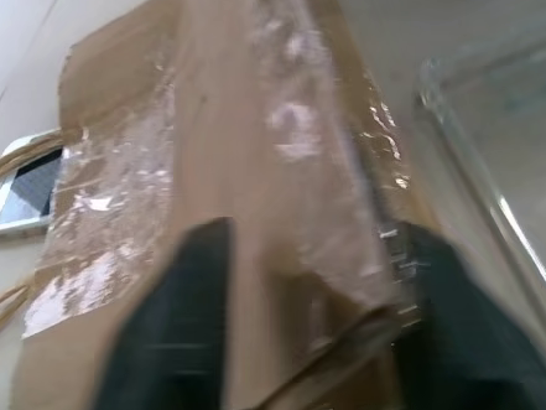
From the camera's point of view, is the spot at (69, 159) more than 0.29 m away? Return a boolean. false
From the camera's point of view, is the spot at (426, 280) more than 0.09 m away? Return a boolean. false
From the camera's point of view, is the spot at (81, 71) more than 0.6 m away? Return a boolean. false
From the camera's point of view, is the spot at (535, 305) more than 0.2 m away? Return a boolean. false
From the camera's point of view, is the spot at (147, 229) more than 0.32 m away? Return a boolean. false
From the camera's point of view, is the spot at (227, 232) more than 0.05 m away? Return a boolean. true
